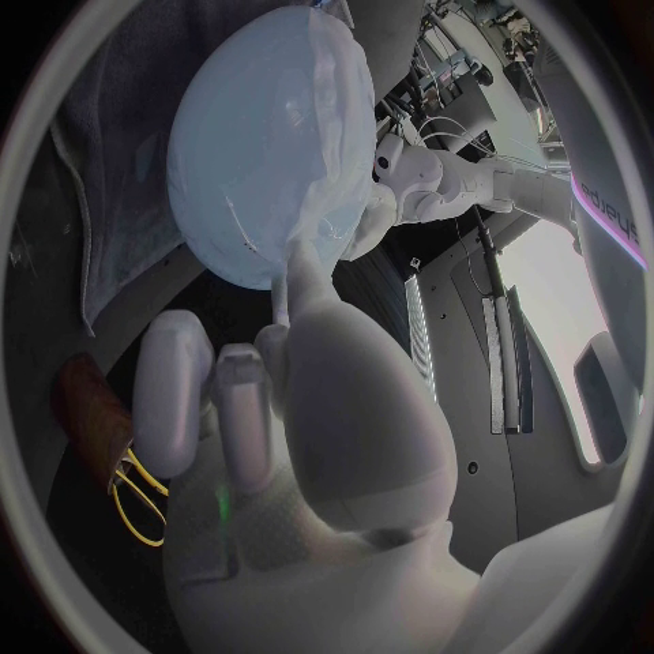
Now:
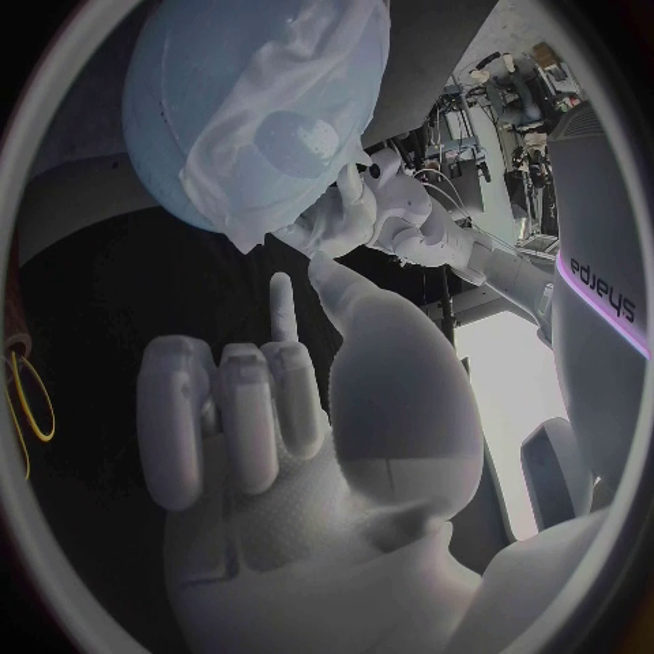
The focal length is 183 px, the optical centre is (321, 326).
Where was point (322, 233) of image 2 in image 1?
[357, 235]
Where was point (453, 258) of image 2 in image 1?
[476, 198]
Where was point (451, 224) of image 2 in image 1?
[465, 166]
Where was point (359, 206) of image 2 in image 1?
[379, 206]
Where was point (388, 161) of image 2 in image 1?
[393, 148]
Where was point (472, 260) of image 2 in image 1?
[496, 191]
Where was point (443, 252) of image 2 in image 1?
[465, 199]
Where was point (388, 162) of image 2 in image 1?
[393, 149]
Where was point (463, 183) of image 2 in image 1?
[467, 99]
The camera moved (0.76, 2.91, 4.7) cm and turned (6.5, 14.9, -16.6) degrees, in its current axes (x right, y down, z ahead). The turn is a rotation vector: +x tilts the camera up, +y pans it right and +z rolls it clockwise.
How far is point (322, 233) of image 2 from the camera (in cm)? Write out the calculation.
In image 1: (357, 235)
Lens distortion: too large to triangulate
Depth by eye ≈ 23.0 cm
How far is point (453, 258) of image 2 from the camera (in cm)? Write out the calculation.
In image 1: (476, 198)
Lens distortion: too large to triangulate
Depth by eye ≈ 33.1 cm
